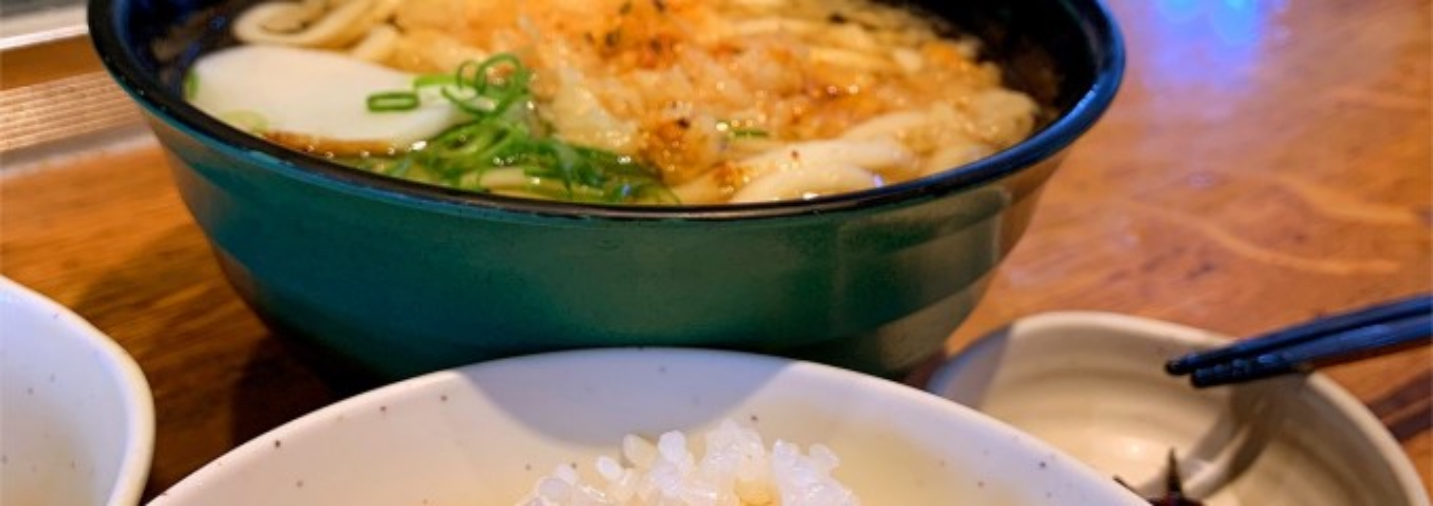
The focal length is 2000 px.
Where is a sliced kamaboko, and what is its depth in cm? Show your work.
Location: (312, 100)
Opposite edges: (190, 76), (466, 119)
Span in the image = √((466 − 190)² + (119 − 76)²) = 279 px
Physical span ≈ 5.1 cm
Distance from the camera = focal length × physical span ÷ span in the image = 2000 × 5.1 ÷ 279 = 36.6 cm
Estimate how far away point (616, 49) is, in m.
0.391
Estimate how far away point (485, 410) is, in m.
0.314
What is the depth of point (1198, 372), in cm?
38.1
